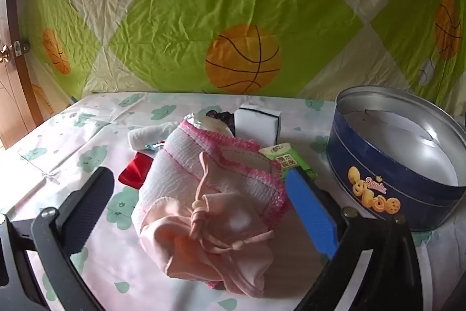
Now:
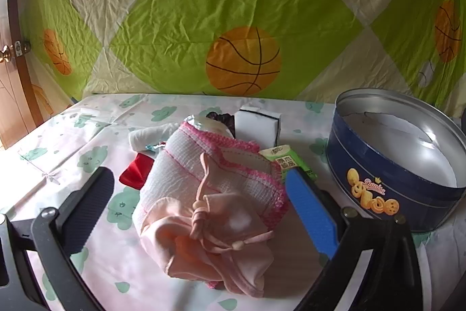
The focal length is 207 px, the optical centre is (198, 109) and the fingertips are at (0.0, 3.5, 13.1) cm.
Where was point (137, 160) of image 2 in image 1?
[136, 160]
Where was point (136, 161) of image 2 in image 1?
[135, 160]
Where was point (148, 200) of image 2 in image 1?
[147, 200]
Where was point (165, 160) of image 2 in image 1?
[164, 160]
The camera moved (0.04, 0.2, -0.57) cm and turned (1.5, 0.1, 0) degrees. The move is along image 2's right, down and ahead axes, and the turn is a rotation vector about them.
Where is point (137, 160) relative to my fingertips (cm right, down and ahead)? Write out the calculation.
Same point in image 1: (136, 160)
Lens distortion: small
Corrected for the turn = (136, 160) rotated by (-1.5, -0.1, 0) degrees = (135, 166)
Disparity in y = 166 - 160 = 6 px, too small to triangulate
Depth by eye ~ 19.1 cm
Right of the camera ~ -6.0 cm
Down from the camera ~ 5.0 cm
From the fingertips = (right, down, depth) - fingertips = (-6.0, 5.0, 19.1) - (0.0, 3.5, 13.1) = (-6.0, 1.5, 6.0) cm
Between the fingers? no
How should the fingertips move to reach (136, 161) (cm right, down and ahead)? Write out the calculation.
Same point in image 1: (135, 160)
Lens distortion: small
Corrected for the turn = (135, 160) rotated by (-1.5, -0.1, 0) degrees = (134, 166)
Disparity in y = 166 - 161 = 5 px, too small to triangulate
Depth by eye ~ 19.0 cm
Right of the camera ~ -6.1 cm
Down from the camera ~ 5.0 cm
From the fingertips = (right, down, depth) - fingertips = (-6.1, 5.0, 19.0) - (0.0, 3.5, 13.1) = (-6.1, 1.5, 5.9) cm
Between the fingers? no
